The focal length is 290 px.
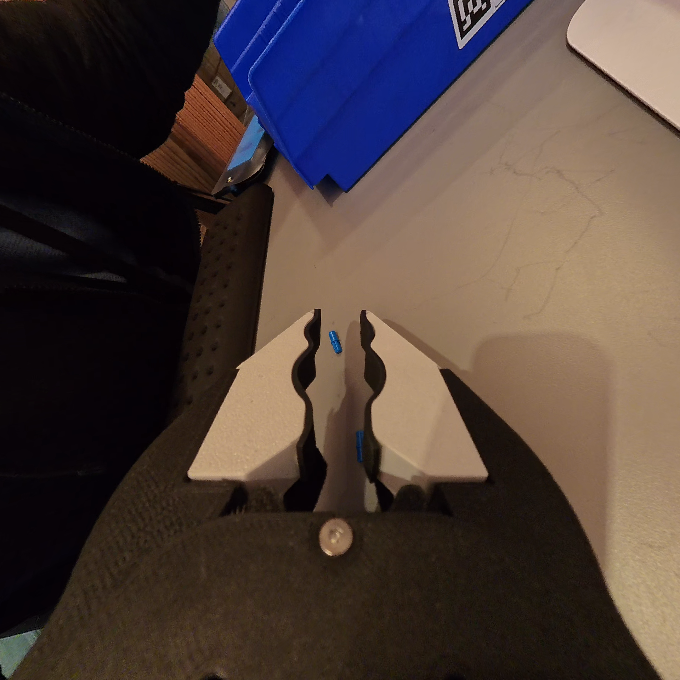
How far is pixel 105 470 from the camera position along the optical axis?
21.8 centimetres

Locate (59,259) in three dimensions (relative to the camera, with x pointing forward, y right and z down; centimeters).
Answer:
(23.7, -23.3, -6.7)

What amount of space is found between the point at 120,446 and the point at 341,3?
0.324m

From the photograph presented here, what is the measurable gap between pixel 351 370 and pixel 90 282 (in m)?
0.240

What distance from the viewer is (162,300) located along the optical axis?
0.980ft

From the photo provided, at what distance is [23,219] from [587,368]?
0.374 m

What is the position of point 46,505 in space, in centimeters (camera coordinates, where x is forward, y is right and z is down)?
(19.1, -19.7, 11.1)

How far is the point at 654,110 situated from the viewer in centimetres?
12.3

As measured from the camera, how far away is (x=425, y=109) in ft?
0.716

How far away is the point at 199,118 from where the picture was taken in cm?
53.7

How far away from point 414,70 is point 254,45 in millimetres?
199

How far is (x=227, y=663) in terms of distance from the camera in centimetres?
3.7

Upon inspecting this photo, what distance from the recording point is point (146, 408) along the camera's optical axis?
0.248m

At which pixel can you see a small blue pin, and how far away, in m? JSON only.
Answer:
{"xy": [334, 342], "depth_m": 0.187}

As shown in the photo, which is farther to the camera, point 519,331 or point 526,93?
point 526,93

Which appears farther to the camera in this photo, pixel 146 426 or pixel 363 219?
pixel 146 426

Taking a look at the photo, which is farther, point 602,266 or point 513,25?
point 513,25

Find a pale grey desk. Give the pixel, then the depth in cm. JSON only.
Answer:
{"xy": [497, 257], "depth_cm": 14.8}

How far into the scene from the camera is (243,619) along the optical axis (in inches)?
1.60
